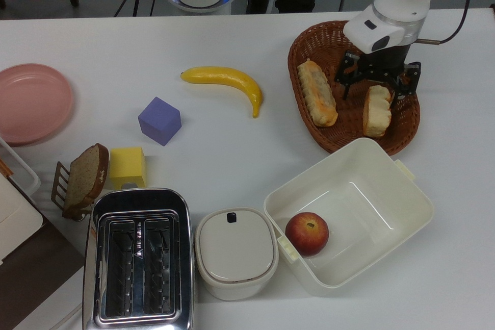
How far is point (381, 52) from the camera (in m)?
0.781
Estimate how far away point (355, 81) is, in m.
0.874
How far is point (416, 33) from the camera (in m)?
0.748
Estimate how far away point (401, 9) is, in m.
0.704
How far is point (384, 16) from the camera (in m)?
0.724
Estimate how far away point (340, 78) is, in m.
0.878
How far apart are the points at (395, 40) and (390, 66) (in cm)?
6.4
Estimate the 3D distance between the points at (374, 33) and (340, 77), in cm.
15.4
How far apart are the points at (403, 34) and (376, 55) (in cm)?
6.4
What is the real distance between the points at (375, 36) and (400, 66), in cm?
12.7
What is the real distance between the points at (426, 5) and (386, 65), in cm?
11.7
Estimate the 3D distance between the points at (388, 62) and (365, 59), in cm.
5.2
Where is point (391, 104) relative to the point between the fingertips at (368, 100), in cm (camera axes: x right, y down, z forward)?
4.1, 1.0, -1.8
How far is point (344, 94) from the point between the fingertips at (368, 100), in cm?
5.1
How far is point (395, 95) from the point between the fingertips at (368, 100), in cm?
5.8
